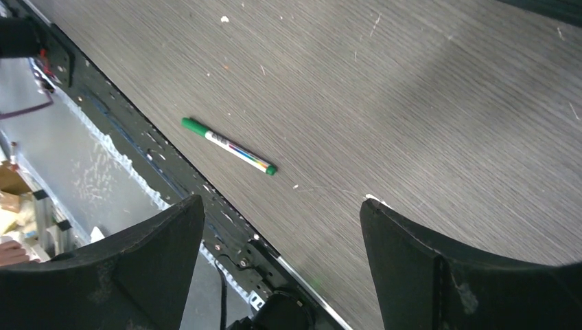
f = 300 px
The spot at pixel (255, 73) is 0.0 cm above the tabletop.
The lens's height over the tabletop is 24.6 cm.
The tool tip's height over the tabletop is 13.8 cm.
